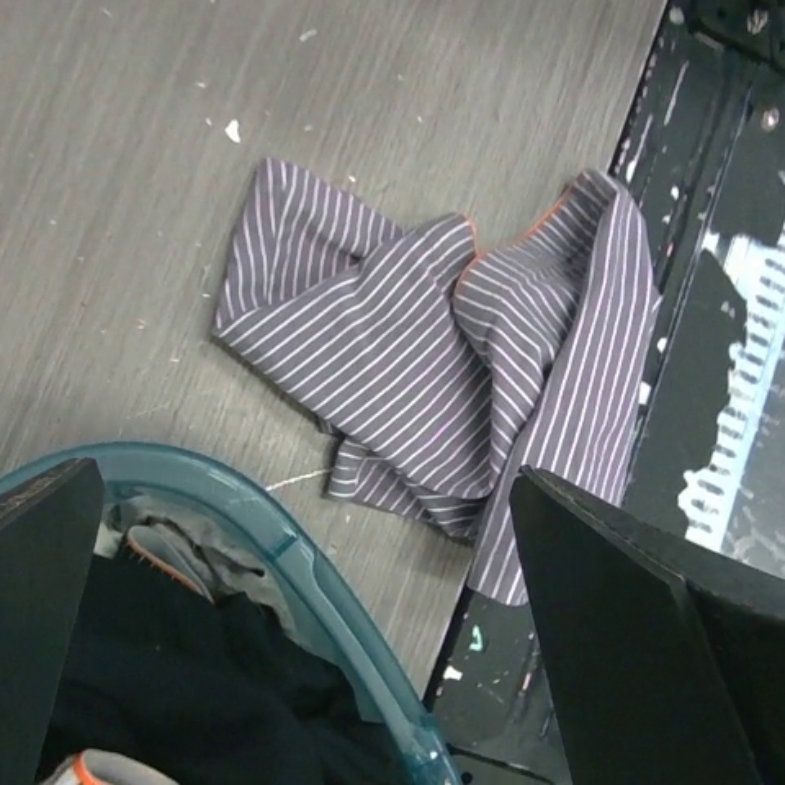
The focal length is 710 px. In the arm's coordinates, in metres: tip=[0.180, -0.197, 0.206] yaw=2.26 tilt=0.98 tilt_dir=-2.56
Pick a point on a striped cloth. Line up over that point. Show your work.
Striped cloth: at (455, 352)
Spot straight below the gripper: (256, 476)
Offset right in the picture ≈ 0.098 m
Offset up in the picture ≈ 0.058 m
Picture right, in the arm's axes = (cos(yaw), sin(yaw)) = (cos(2.26), sin(2.26)) = (-0.636, 0.772)
Picture up, in the arm's axes = (-sin(yaw), cos(yaw)) = (-0.772, -0.636)
Move = offset right × picture right + offset up × picture up = 0.098 × (-0.636, 0.772) + 0.058 × (-0.772, -0.636) = (-0.107, 0.039) m
Target = tip + move = (0.180, -0.197) + (-0.107, 0.039) = (0.073, -0.158) m
Length of the move = √((-0.107)² + 0.039²) = 0.114 m
Lined up before the move (within 0.02 m)? 0.114 ≥ 0.02, so no
